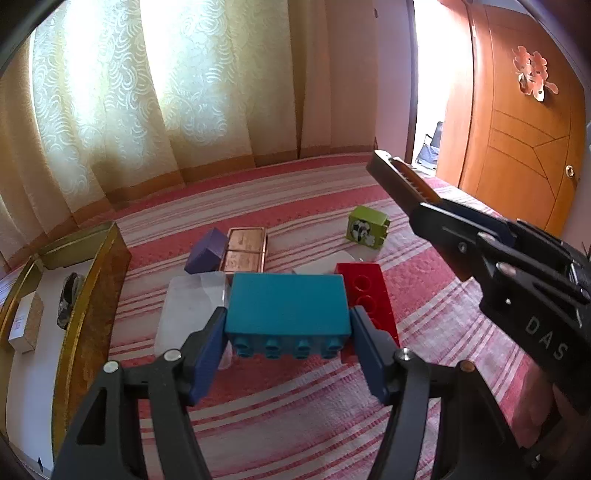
### How wide does the teal toy brick at pixel 286,299 measure?
4.3 centimeters

### Taking depth into account, what's the distance between the copper tin at pixel 245,249 and the purple box at pixel 207,249?
3.9 centimeters

### closer one? the comb / the green block
the comb

### The teal toy brick at pixel 286,299 or the red brick at pixel 369,295: which one is nearer the camera?
the teal toy brick

### How long is the teal toy brick at pixel 286,299 in reality?
6.1 centimeters

